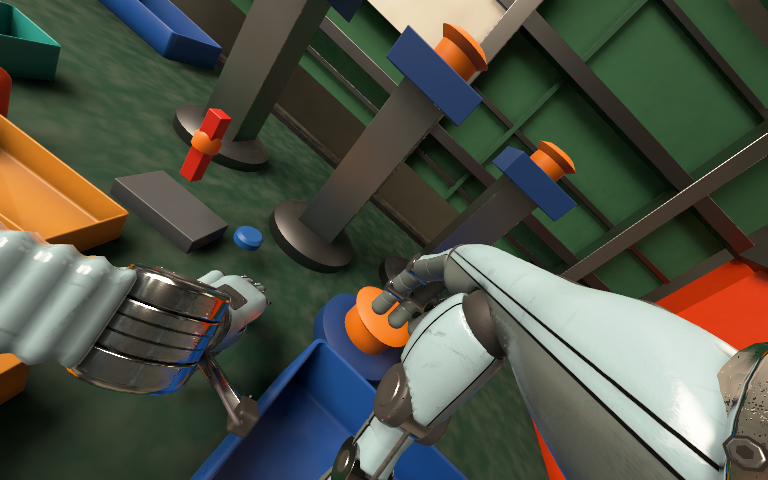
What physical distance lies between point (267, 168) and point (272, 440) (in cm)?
72.6

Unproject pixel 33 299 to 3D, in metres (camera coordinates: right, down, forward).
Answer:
(-0.170, 0.029, 0.140)

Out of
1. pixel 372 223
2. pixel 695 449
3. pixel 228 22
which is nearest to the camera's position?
pixel 695 449

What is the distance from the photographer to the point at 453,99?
51.4 centimetres

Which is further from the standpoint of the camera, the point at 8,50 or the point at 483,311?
the point at 8,50

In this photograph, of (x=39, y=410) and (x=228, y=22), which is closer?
(x=39, y=410)

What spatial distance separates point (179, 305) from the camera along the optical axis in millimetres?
177

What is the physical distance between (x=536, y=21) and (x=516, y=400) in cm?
165.7

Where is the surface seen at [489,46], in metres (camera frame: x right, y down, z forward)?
(0.530, -0.972, 1.443)

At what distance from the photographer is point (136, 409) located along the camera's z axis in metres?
0.329

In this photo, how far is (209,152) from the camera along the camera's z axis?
459 millimetres

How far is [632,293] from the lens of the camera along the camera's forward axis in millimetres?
1896

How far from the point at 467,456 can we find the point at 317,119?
13.291ft

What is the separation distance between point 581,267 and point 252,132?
6.243 feet

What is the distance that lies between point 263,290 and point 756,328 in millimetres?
1179

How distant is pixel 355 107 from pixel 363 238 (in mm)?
1172

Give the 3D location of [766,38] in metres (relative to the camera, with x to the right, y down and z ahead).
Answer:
(3.701, -1.950, 2.781)

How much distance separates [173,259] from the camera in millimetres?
481

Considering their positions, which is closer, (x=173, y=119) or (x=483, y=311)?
(x=483, y=311)

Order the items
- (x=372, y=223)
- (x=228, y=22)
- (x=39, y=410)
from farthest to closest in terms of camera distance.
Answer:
(x=228, y=22)
(x=372, y=223)
(x=39, y=410)

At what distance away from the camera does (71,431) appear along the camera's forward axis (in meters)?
0.287

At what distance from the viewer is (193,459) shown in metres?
0.332

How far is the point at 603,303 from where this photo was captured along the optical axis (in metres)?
0.065
